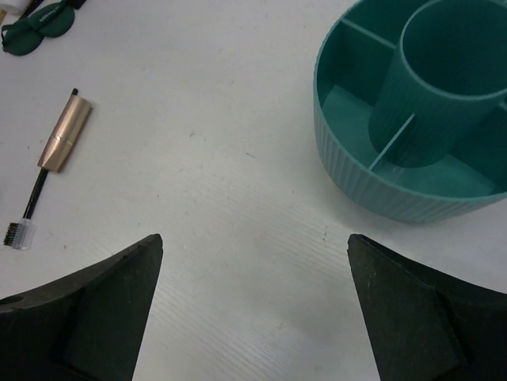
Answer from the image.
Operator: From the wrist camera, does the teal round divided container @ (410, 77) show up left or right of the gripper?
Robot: right
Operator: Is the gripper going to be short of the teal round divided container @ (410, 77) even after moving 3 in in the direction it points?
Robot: no
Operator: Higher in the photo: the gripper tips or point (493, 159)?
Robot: point (493, 159)
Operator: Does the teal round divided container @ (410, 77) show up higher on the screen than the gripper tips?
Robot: yes
